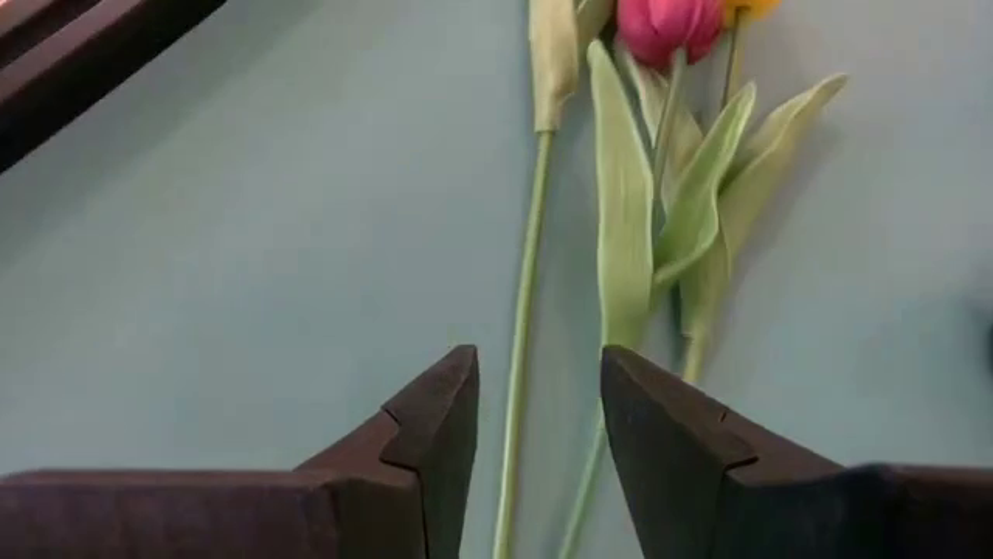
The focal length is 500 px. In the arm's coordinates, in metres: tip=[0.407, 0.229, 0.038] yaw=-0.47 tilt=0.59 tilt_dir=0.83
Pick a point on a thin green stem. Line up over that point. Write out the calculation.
Thin green stem: at (523, 294)
Spot straight below the gripper: (509, 377)
Offset right in the picture ≈ 0.004 m
Offset up in the picture ≈ 0.026 m
Picture right, in the arm's axes = (cos(yaw), sin(yaw)) = (cos(-0.47), sin(-0.47)) = (0.892, -0.453)
Picture up, in the arm's axes = (-sin(yaw), cos(yaw)) = (0.453, 0.892)
Move = offset right × picture right + offset up × picture up = 0.004 × (0.892, -0.453) + 0.026 × (0.453, 0.892) = (0.015, 0.021) m
New position = tip + move = (0.407, 0.229) + (0.015, 0.021) = (0.422, 0.250) m
Distance to move = √(0.015² + 0.021²) = 0.026 m
Lined up before moving (within 0.02 m)? 0.026 ≥ 0.02, so no
